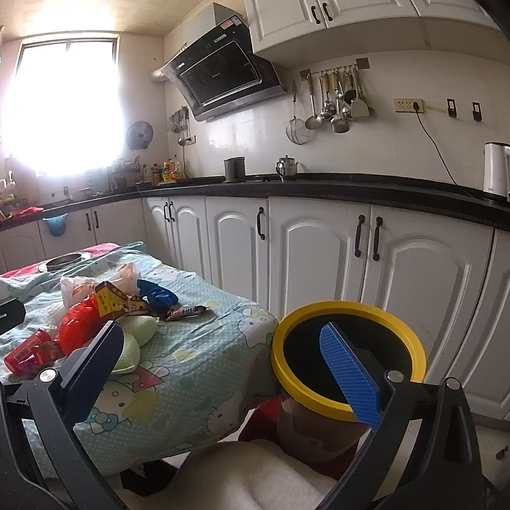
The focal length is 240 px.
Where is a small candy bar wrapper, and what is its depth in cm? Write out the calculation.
Location: (179, 314)
Edge pixels: (166, 316), (206, 307)
Size in pixels = sqrt((206 - 166)**2 + (316 - 307)**2) = 41 px
Actual size ~ 6.6 cm
Distance from the camera = focal length * actual size / size in pixels = 240 * 6.6 / 41 = 38.6 cm
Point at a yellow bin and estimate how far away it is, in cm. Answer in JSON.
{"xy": [317, 424], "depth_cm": 26.2}
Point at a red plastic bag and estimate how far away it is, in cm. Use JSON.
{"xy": [81, 323], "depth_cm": 25.9}
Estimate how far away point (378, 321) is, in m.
0.38
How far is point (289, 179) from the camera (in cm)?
123.4
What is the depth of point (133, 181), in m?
2.05
